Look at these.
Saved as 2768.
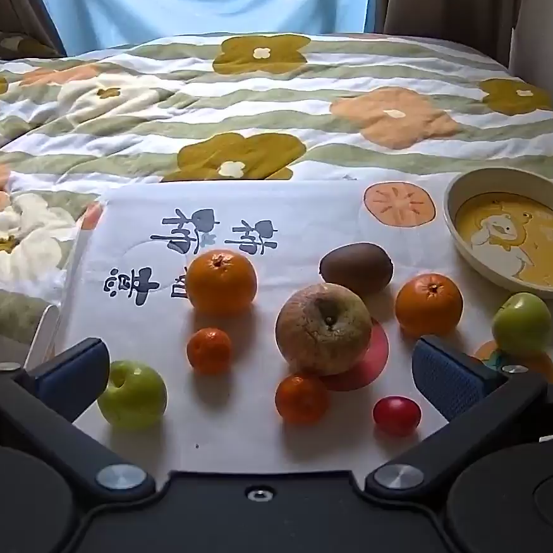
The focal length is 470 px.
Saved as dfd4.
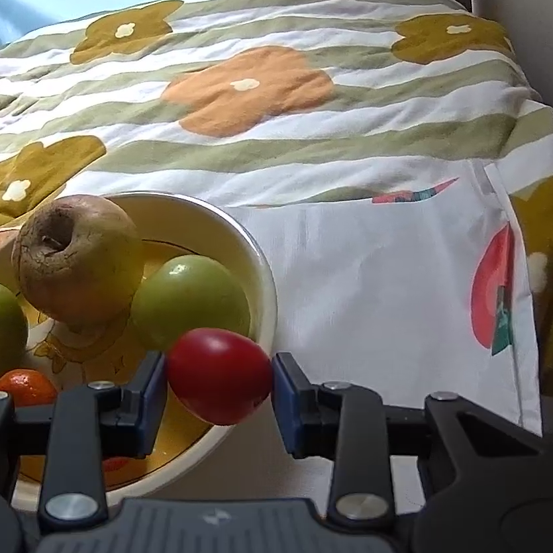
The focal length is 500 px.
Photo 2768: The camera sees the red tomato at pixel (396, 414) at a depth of 313 millimetres.
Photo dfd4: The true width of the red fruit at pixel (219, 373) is 30 millimetres.
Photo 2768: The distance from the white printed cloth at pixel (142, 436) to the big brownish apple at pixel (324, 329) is 160 millimetres.
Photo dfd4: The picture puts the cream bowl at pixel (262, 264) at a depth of 246 millimetres.
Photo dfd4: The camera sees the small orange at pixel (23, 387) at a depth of 221 millimetres.
